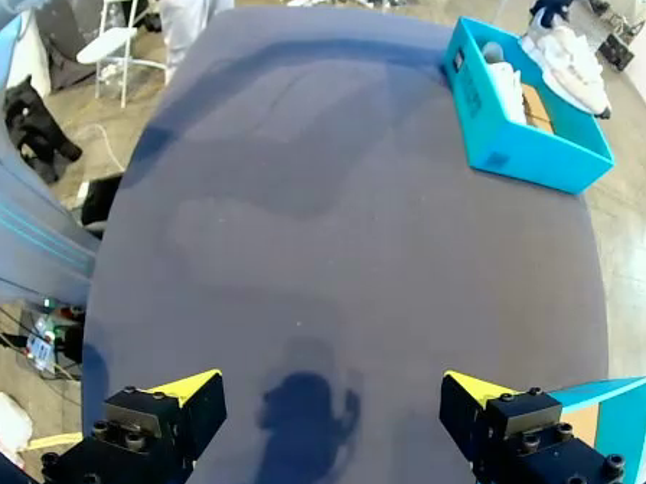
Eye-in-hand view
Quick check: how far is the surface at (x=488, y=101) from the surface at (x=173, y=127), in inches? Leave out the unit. 22.9
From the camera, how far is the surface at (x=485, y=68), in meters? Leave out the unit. 0.425
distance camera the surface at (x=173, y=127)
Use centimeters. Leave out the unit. 52.0
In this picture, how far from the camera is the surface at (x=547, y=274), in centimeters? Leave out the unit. 43.5
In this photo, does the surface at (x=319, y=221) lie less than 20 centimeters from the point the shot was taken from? no
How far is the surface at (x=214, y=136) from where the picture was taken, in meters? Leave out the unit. 0.510
